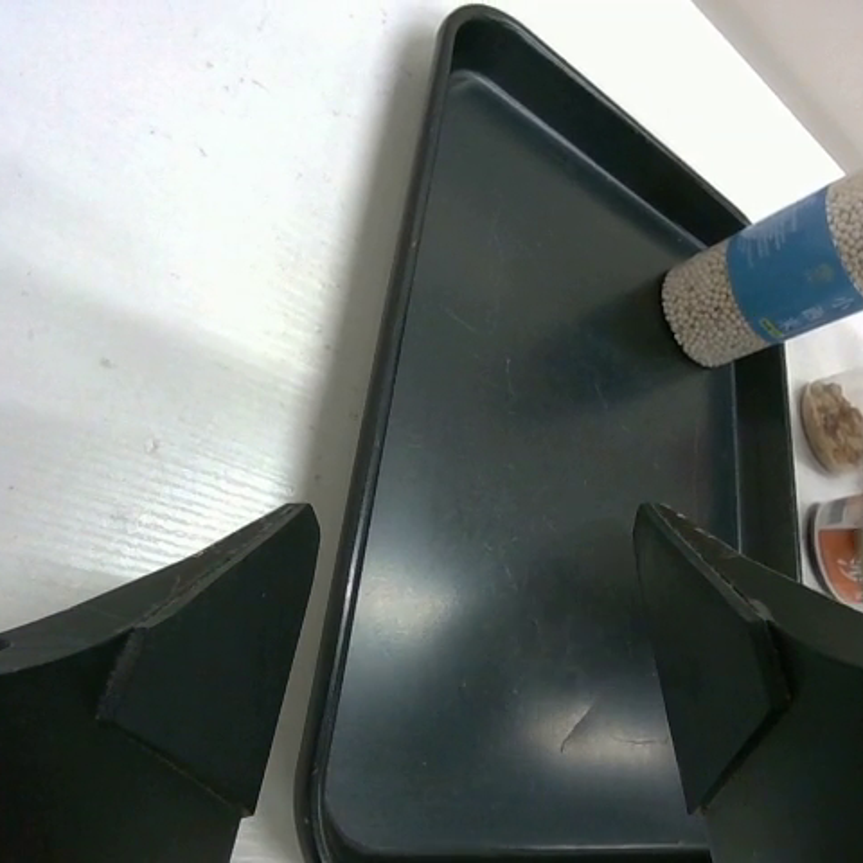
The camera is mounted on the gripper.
How far must the arm move sideways so the gripper is aligned with the blue label? Give it in m. Just the number. Count right as positive. -> 0.137
Would moving the gripper 0.07 m in its pointing direction leave it still before the blue label? -> yes
Tell the distance of the fingers tips to the black tray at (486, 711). Give it in m. Just the number. -> 0.111
